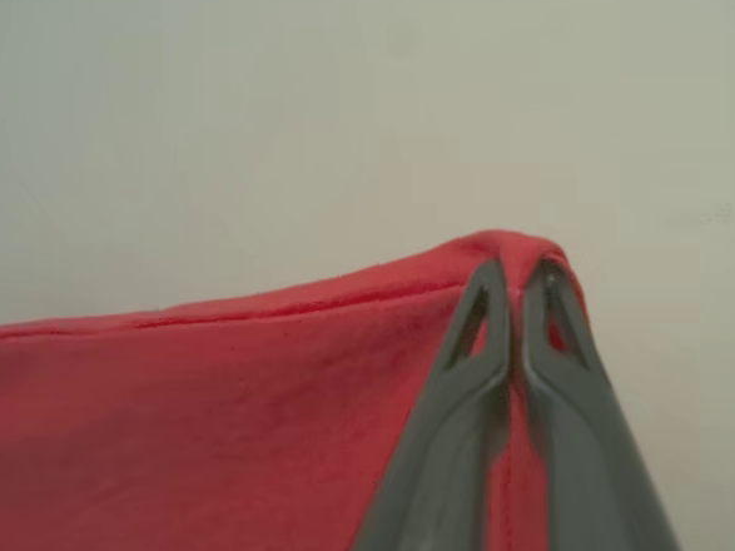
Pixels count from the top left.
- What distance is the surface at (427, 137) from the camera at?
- 281 millimeters
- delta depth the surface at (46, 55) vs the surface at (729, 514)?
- 116 millimeters
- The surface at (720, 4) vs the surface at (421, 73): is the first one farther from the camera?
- no
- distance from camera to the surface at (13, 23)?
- 375 millimeters
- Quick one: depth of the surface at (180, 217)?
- 335 millimeters
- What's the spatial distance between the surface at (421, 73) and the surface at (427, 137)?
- 29 millimeters
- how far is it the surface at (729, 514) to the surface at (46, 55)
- 410 millimeters
